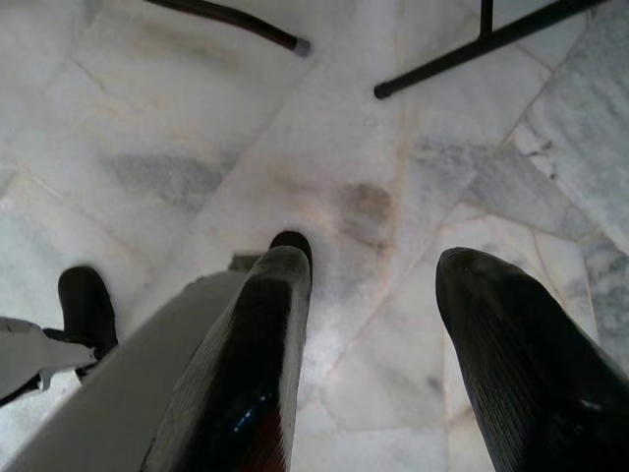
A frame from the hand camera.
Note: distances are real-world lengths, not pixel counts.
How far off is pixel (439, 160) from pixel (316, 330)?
Around 13.4 inches, point to point.
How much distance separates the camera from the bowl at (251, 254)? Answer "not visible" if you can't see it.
not visible
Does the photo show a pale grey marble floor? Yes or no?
yes
